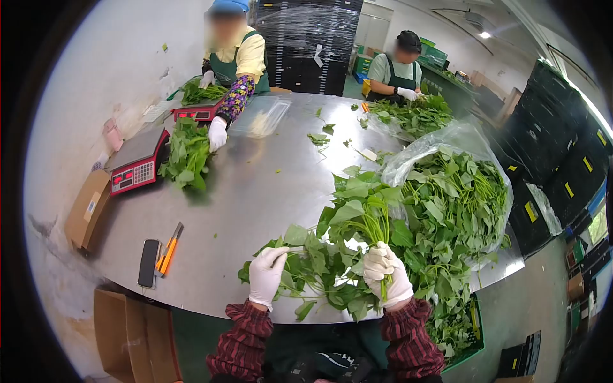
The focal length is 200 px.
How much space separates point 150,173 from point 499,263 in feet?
5.277

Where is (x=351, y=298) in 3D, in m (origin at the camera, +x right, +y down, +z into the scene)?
(0.073, 0.254, 0.466)

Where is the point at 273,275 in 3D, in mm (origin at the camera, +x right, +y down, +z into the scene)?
(-98, 142, 350)

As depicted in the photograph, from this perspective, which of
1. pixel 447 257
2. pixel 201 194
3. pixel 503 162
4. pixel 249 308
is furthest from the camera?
pixel 503 162

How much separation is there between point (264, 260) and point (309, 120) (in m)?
0.810

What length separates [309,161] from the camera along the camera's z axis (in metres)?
0.773

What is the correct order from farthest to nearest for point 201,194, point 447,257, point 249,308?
point 201,194
point 447,257
point 249,308

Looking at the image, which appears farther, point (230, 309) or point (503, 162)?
point (503, 162)

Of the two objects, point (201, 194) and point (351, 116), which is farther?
point (351, 116)

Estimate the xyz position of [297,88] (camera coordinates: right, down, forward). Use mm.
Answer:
(-347, -1495, 2273)

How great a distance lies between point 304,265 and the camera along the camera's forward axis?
0.510 metres

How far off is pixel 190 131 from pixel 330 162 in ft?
1.964

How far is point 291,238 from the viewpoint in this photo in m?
0.555

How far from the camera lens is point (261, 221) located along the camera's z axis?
1.922ft

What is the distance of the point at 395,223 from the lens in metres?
0.540

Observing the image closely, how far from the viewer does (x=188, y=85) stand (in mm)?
736

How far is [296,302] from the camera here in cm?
46.7

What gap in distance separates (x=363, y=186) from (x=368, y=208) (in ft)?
0.170

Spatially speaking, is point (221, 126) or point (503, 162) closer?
point (221, 126)

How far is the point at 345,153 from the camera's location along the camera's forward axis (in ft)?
2.747

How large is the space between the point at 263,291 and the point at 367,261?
202 millimetres

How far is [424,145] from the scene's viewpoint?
1.967ft

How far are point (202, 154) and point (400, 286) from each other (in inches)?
28.11
